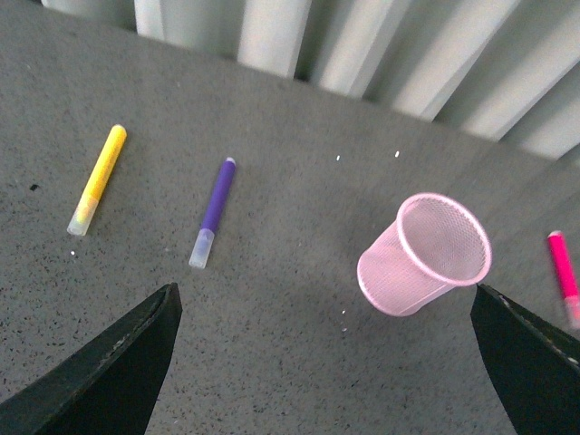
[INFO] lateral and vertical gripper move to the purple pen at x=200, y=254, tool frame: Left 9.2 cm, down 12.6 cm
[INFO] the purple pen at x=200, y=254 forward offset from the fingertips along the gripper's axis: 20.2 cm
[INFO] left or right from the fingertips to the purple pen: Left
